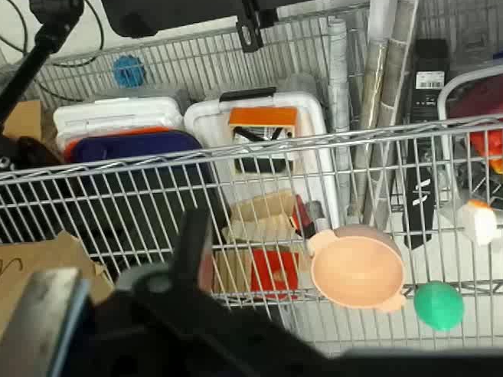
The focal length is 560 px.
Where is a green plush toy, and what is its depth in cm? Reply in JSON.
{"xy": [439, 305], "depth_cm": 75.2}
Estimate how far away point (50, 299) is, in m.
0.107
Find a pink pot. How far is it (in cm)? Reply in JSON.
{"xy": [357, 270], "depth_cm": 71.9}
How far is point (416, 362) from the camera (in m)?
0.096
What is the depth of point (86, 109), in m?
1.263
